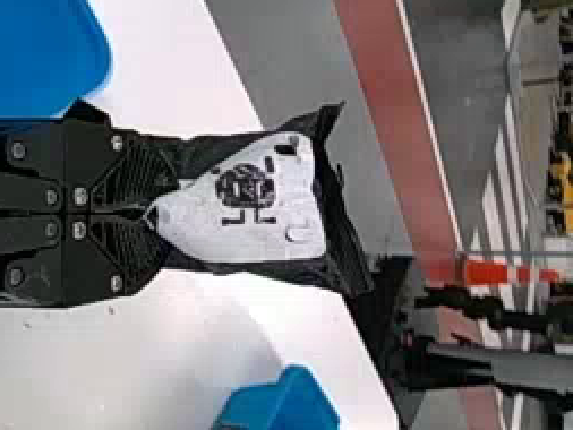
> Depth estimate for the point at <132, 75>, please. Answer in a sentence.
In this image, the depth of the point at <132, 75> is roughly 40.5 cm.
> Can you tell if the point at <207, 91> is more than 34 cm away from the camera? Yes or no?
yes
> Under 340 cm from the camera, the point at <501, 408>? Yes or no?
no
